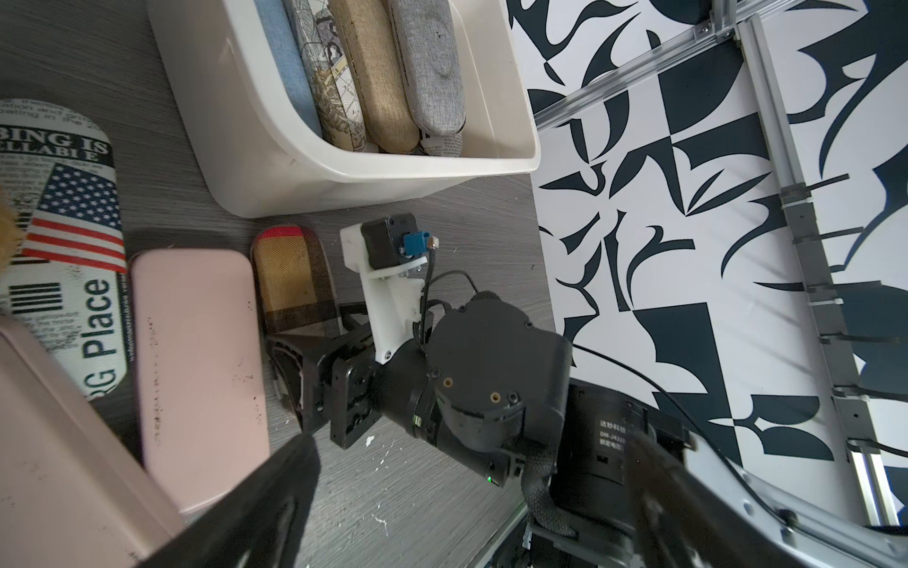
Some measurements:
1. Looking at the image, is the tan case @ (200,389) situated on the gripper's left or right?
left
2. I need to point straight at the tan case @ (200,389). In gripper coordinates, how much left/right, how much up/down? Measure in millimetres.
left: 176 millimetres and down: 72 millimetres
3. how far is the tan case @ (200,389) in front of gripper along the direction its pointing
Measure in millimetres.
roughly 94 millimetres
